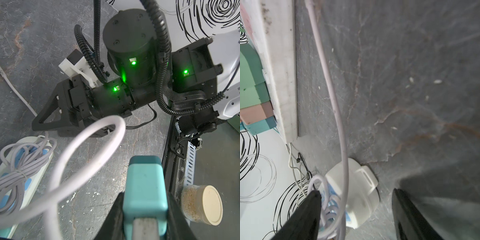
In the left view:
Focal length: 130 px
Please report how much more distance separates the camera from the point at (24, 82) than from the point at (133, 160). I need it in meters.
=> 0.210 meters
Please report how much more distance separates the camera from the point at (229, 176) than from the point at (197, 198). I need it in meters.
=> 0.175 meters
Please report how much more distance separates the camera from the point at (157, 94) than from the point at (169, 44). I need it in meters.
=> 0.039 meters
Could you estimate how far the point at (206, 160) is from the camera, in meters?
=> 0.438 meters
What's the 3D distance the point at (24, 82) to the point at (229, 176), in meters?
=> 0.703 meters
